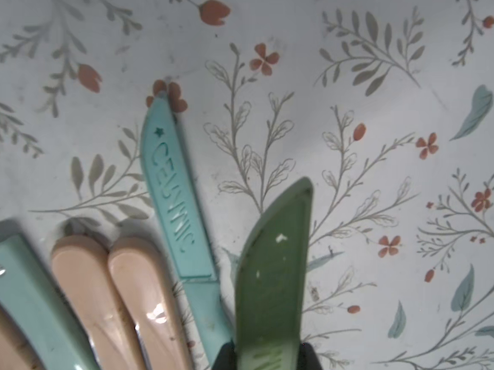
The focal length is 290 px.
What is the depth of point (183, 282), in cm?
14.5
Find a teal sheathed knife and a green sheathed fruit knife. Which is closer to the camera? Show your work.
Teal sheathed knife: pixel (179, 212), depth: about 13.5 cm
Green sheathed fruit knife: pixel (274, 265), depth: about 8.3 cm
Depths: 8.3 < 13.5
Answer: green sheathed fruit knife
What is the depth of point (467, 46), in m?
0.137
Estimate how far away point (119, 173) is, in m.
0.131
